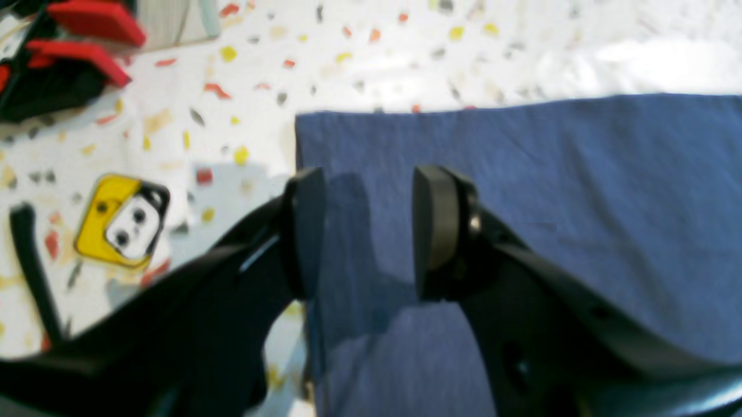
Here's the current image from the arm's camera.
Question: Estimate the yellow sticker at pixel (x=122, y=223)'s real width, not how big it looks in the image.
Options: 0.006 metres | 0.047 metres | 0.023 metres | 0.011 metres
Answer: 0.047 metres

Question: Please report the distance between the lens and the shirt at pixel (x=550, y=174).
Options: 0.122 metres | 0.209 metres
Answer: 0.209 metres

